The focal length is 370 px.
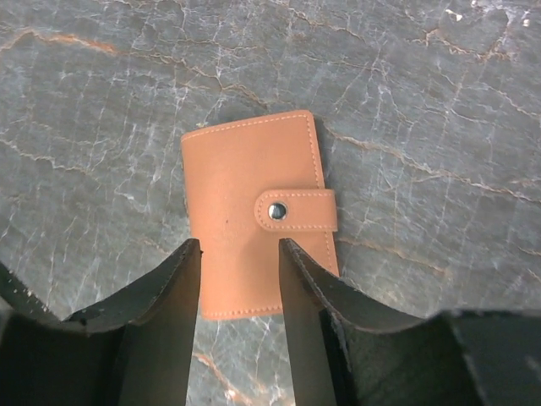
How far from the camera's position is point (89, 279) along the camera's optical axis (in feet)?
0.752

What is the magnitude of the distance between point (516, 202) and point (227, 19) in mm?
189

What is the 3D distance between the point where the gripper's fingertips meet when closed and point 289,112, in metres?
0.083

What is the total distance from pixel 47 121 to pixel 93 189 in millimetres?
60

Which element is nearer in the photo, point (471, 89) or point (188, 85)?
point (471, 89)

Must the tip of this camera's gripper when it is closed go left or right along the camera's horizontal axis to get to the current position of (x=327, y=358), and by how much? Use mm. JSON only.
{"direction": "right", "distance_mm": 23}

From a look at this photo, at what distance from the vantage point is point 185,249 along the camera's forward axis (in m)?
0.125

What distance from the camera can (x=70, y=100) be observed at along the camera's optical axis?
0.776 feet

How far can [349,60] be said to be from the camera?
0.684 ft

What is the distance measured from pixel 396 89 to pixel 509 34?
0.198 ft

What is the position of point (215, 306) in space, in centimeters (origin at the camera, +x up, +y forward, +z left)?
(-5.5, 19.3, 3.0)

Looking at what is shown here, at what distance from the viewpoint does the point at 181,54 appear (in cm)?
22.5

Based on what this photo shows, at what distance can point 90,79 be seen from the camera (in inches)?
9.23

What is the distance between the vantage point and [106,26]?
23.4cm

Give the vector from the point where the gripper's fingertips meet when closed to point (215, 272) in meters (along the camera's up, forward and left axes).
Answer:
(-0.020, 0.045, 0.017)

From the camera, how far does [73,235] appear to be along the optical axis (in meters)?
0.232

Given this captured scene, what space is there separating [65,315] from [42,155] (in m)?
0.110

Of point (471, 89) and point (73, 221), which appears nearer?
point (471, 89)

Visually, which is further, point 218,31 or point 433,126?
point 218,31

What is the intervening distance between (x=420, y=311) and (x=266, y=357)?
88 millimetres

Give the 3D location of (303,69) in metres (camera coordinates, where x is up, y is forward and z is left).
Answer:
(0.077, 0.212, -0.019)

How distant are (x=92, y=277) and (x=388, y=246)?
7.20 inches

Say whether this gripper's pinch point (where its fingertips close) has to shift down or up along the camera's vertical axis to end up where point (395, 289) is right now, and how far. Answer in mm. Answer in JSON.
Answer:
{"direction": "down", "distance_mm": 29}

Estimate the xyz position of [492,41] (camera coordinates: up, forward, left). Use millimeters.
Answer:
(84, 198, -115)

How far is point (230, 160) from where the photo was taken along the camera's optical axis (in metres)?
0.196
